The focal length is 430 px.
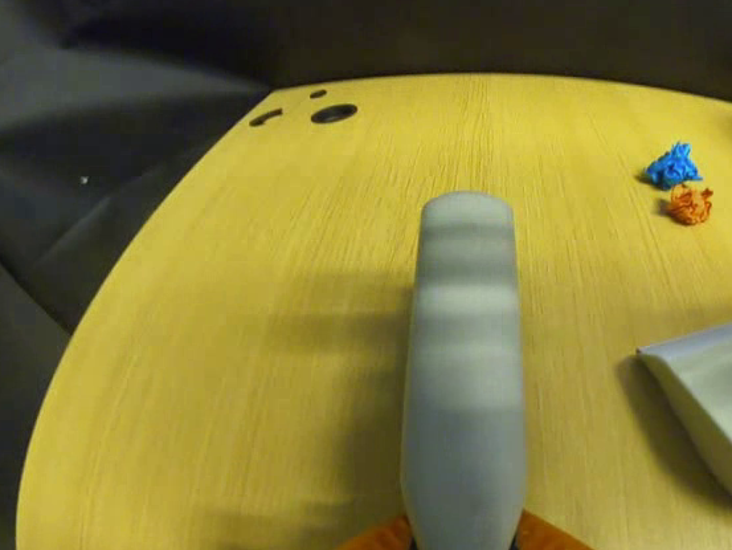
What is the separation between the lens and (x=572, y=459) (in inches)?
5.88

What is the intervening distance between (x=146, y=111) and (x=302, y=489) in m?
0.545

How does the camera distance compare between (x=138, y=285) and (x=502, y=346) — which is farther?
(x=138, y=285)

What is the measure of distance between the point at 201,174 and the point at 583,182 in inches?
14.44

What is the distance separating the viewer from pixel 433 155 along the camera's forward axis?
13.71 inches

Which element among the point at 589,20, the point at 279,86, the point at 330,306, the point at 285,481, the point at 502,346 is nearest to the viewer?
the point at 502,346

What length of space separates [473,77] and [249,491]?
54.6 cm

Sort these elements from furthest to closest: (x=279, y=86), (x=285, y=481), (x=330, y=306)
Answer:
(x=279, y=86)
(x=330, y=306)
(x=285, y=481)

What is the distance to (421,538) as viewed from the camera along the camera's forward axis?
9.8 cm

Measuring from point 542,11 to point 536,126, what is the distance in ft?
0.601

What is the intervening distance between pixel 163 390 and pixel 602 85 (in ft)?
1.912

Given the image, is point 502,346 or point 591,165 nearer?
point 502,346

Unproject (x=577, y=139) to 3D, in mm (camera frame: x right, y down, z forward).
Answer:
(185, -147, 336)

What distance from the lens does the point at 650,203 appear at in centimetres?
25.9

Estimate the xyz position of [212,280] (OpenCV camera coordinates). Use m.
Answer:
(-0.109, 0.002, 0.287)

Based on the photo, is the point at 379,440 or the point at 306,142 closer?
the point at 379,440

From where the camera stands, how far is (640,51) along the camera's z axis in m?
0.369

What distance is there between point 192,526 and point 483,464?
15.5 cm

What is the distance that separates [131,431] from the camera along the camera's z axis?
0.209 metres

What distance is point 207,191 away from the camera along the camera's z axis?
15.20 inches

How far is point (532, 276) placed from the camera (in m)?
0.231

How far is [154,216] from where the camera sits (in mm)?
379

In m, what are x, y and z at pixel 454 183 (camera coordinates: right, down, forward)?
(0.065, -0.080, 0.312)
